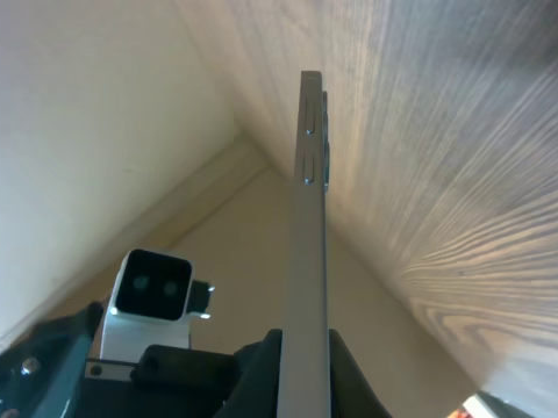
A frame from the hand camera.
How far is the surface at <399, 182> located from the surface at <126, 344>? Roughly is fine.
0.25m

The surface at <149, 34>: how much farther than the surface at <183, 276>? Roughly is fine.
0.33m

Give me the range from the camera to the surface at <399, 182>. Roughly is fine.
0.34m

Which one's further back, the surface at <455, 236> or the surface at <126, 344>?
The surface at <455, 236>

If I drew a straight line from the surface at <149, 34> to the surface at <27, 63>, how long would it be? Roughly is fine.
0.17m

